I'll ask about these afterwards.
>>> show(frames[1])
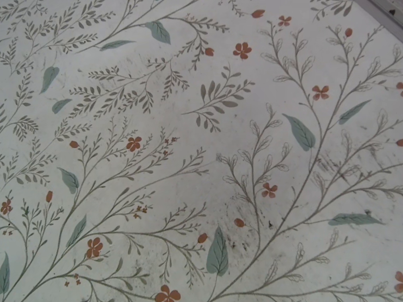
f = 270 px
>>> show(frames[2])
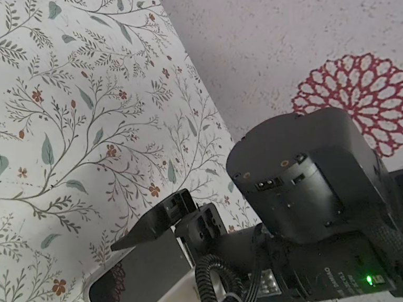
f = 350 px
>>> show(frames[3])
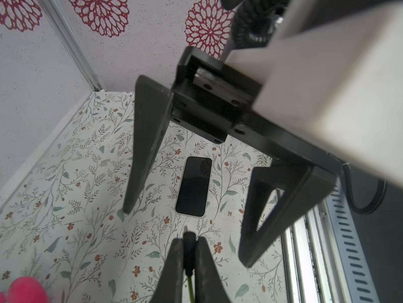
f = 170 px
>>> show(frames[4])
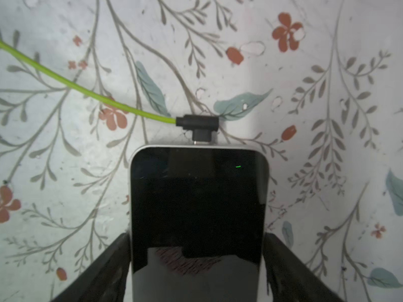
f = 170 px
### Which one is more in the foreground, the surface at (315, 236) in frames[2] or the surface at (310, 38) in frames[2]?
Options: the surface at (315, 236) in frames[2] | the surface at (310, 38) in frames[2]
the surface at (315, 236) in frames[2]

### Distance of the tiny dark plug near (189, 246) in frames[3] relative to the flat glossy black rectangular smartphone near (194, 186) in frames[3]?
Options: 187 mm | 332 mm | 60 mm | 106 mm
332 mm

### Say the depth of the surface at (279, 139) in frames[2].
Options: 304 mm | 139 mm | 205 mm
205 mm

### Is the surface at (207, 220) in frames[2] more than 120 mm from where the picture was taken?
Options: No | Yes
Yes

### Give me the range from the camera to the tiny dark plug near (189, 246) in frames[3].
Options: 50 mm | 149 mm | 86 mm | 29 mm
86 mm

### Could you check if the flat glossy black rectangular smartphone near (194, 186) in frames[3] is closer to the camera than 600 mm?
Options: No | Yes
Yes

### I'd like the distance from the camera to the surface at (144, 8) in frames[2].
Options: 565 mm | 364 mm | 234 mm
565 mm

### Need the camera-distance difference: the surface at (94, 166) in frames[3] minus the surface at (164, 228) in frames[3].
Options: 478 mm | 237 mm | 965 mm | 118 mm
118 mm

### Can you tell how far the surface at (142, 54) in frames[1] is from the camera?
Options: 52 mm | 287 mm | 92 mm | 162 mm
287 mm

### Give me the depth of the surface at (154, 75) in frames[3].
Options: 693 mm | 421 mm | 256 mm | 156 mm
693 mm

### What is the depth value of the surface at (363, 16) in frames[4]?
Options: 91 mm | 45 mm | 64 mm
91 mm

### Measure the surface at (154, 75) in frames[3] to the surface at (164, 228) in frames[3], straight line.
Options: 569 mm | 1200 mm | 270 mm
569 mm

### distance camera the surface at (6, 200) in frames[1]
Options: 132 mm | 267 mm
267 mm

